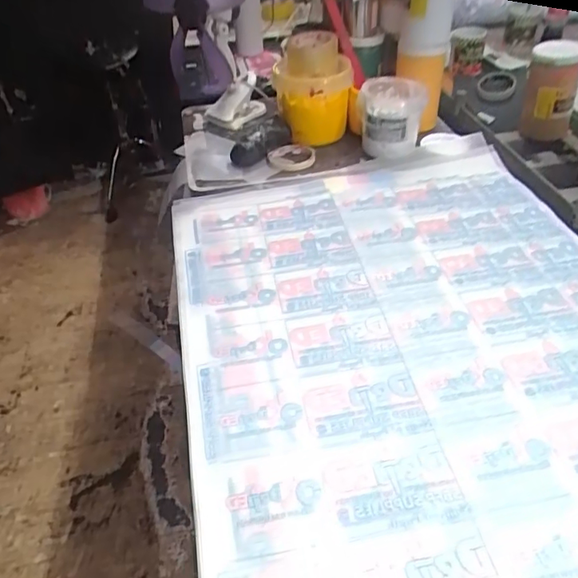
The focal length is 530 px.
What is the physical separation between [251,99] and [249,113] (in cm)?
5.5

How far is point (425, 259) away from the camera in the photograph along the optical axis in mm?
800

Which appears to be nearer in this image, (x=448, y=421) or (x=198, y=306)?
(x=448, y=421)

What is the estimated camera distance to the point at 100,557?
128.1 cm

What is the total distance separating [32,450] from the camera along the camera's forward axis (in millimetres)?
1569

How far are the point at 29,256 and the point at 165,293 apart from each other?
0.651 metres

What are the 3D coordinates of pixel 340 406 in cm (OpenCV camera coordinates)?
(5.9, 13.4, 60.5)

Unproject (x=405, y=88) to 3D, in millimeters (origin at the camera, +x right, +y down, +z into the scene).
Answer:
(230, -397, 1052)

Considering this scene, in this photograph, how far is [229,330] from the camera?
0.703 m

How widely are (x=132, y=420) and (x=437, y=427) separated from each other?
4.037ft

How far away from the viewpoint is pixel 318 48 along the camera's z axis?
104.7cm

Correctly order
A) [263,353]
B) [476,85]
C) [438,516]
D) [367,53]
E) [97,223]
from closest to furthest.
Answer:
[438,516]
[263,353]
[367,53]
[476,85]
[97,223]

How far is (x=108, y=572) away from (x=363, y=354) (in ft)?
3.207

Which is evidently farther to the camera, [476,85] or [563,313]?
[476,85]

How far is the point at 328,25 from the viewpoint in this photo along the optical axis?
110.0cm

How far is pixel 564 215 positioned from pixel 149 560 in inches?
46.92

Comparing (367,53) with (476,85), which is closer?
(367,53)

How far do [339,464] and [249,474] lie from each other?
93mm

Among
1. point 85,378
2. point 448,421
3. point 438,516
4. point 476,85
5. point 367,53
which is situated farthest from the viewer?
point 85,378

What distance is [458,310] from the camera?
2.353ft

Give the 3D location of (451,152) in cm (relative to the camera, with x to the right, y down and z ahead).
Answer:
(31.4, -26.4, 102.6)

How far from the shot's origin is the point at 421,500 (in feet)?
1.686

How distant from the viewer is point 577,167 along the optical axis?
107.0cm
